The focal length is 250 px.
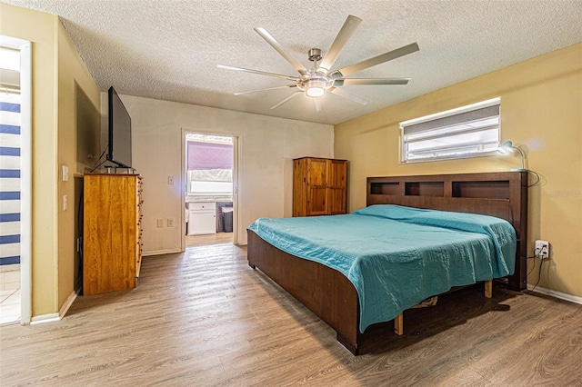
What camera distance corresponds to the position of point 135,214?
2.63 m

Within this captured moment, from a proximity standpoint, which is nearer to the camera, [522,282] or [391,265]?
[391,265]

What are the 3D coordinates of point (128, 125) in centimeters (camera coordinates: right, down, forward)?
(-212, -89, 333)

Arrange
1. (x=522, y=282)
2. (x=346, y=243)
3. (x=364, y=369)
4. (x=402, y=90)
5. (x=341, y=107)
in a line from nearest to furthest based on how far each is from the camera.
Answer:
(x=364, y=369) → (x=346, y=243) → (x=522, y=282) → (x=402, y=90) → (x=341, y=107)

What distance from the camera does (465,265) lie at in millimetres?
2062

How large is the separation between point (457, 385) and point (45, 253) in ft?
9.62

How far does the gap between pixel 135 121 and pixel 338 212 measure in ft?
12.5

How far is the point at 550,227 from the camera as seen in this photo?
2559 millimetres

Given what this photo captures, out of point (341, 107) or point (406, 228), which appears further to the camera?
point (341, 107)

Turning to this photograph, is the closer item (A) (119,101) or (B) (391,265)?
(B) (391,265)

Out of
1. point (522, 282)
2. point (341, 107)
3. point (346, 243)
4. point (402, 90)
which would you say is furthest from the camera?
point (341, 107)

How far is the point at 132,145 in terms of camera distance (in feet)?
12.8

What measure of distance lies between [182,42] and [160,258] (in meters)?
2.91

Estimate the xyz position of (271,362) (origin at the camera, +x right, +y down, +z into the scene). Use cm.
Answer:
(-12, 103, 155)

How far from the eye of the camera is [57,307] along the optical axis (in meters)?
2.02

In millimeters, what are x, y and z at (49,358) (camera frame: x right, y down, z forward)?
(-1492, 1020, 1574)

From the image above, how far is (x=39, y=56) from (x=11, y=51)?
0.36 metres

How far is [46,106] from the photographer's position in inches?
77.9

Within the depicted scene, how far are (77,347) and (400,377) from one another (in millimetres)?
2040

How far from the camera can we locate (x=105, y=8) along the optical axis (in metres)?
1.99

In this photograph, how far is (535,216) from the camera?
105 inches

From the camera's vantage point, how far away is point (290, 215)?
5133mm

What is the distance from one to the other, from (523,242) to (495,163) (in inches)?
36.5
